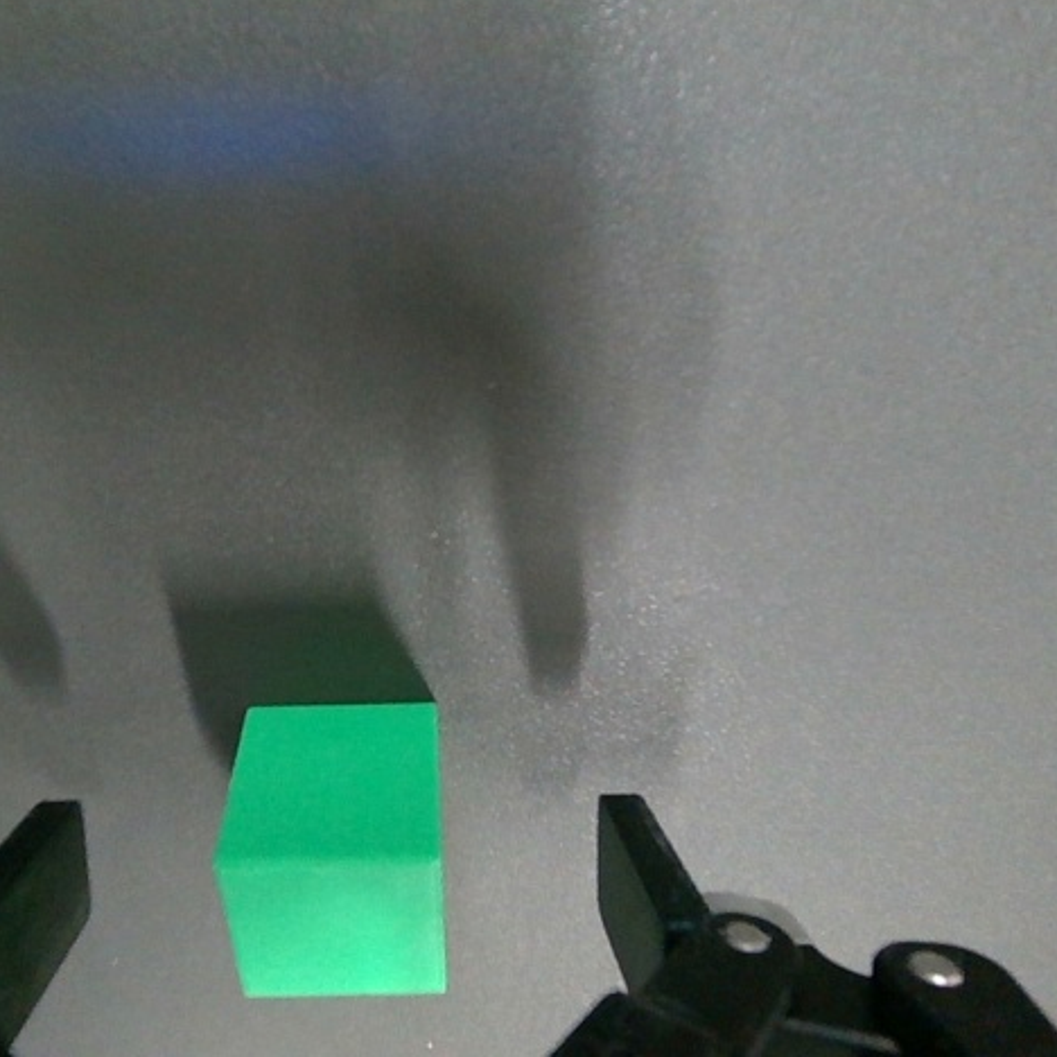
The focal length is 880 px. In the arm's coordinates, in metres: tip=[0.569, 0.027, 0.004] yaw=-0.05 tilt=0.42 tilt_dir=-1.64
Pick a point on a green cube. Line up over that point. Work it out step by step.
Green cube: pixel (330, 852)
Where the gripper would land: (345, 855)
Error right in the picture ≈ 0.001 m
Error up in the picture ≈ 0.026 m
Picture right, in the arm's axes = (cos(yaw), sin(yaw)) = (cos(-0.05), sin(-0.05)) = (0.999, -0.050)
Picture up, in the arm's axes = (-sin(yaw), cos(yaw)) = (0.050, 0.999)
Move = error right × picture right + error up × picture up = 0.001 × (0.999, -0.050) + 0.026 × (0.050, 0.999) = (0.002, 0.026) m
Goal = tip + move = (0.569, 0.027) + (0.002, 0.026) = (0.571, 0.053) m
Distance to move = √(0.002² + 0.026²) = 0.026 m
Lined up to begin with (within 0.02 m)? 0.026 ≥ 0.02, so no
